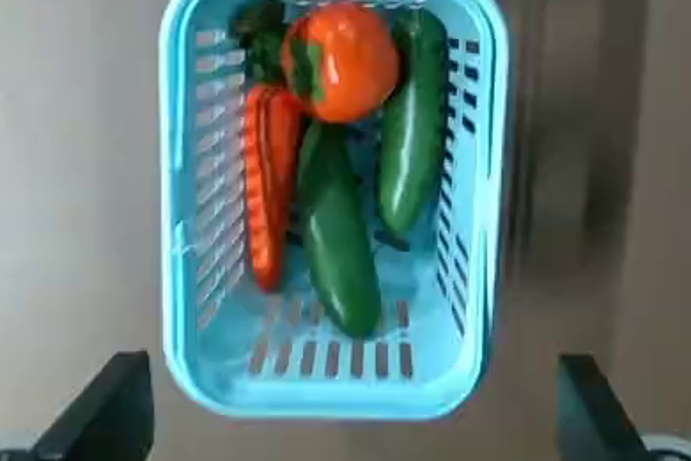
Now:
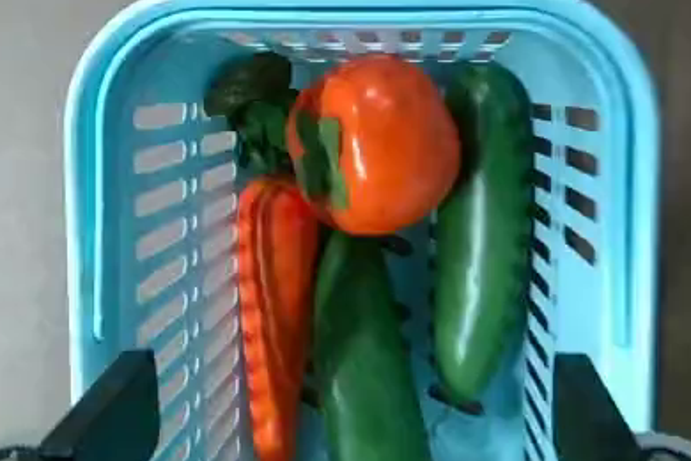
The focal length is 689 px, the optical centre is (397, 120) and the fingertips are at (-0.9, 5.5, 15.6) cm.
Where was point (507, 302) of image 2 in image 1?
[427, 170]
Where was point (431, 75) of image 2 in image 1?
[381, 16]
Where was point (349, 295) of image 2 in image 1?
[322, 164]
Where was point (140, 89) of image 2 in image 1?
[199, 21]
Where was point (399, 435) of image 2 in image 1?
[356, 250]
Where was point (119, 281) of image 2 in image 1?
[189, 138]
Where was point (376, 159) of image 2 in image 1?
[344, 70]
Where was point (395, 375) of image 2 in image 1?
[353, 214]
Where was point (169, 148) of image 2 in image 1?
[210, 59]
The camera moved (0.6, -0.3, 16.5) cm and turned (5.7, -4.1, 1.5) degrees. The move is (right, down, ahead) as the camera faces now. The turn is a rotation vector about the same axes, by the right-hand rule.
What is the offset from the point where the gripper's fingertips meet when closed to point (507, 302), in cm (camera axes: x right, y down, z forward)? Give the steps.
In image 1: (427, 170)
Lens distortion: small
With the camera's turn undone = (427, 170) rotated by (-5.7, 4.1, -1.5) degrees = (480, 239)
Parallax in y = 239 - 302 = -63 px
Pixels from centre = 239 - 120 = 119 px
Depth = (focal length * move down - pixels from centre * move ahead) / parallax = (689 * (-0.3) - 119 * 16.5) / (-63) = (-206.7 - 1963.5) / (-63) = -2170.2 / (-63) = 34.4 cm
Right of the camera = (x - centre x) * depth / focal length = (507 - 397) * 34.4 / 689 = 5.5 cm
Down from the camera = (y - centre y) * depth / focal length = (302 - 120) * 34.4 / 689 = 9.1 cm
From the fingertips = (right, down, depth) - fingertips = (5.5, 9.1, 34.4) - (-0.9, 5.5, 15.6) = (6.4, 3.6, 18.8) cm
Would closing now pinch that exact spot? no
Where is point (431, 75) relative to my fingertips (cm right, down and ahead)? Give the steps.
In image 1: (381, 16)
Lens distortion: small
With the camera's turn undone = (381, 16) rotated by (-5.7, 4.1, -1.5) degrees = (428, 85)
Parallax in y = 85 - 75 = 10 px
Pixels from centre = 85 - 120 = -35 px
Depth = (focal length * move down - pixels from centre * move ahead) / parallax = (689 * (-0.3) - (-35) * 16.5) / 10 = (-206.7 - (-577.5)) / 10 = 370.8 / 10 = 37.1 cm
Right of the camera = (x - centre x) * depth / focal length = (431 - 397) * 37.1 / 689 = 1.8 cm
Down from the camera = (y - centre y) * depth / focal length = (75 - 120) * 37.1 / 689 = -2.4 cm
From the fingertips = (right, down, depth) - fingertips = (1.8, -2.4, 37.1) - (-0.9, 5.5, 15.6) = (2.7, -7.9, 21.5) cm
Would closing now pinch that exact spot? no
